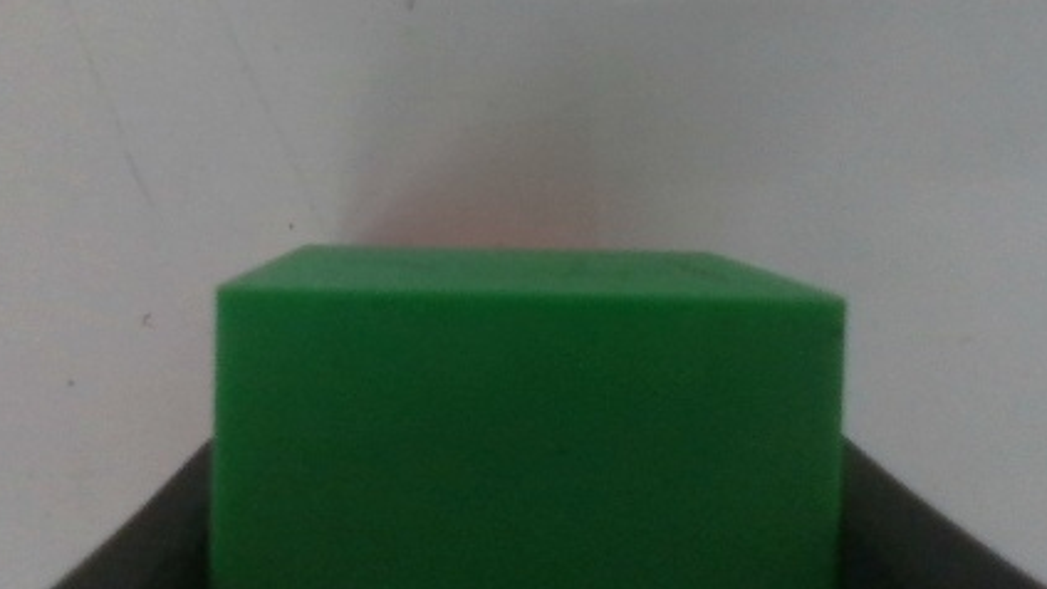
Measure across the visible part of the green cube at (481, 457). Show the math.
Physical span ≈ 5.6 cm
Opposite edges: (216, 457), (840, 457)
Span in pixels = 840 − 216 = 624 px
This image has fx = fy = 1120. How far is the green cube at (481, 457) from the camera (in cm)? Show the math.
Distance = focal length × physical span / span in pixels = 1120 × 5.6 / 624 = 10.1 cm
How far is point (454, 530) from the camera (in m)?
0.093
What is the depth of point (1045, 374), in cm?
20.1
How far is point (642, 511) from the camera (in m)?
0.094
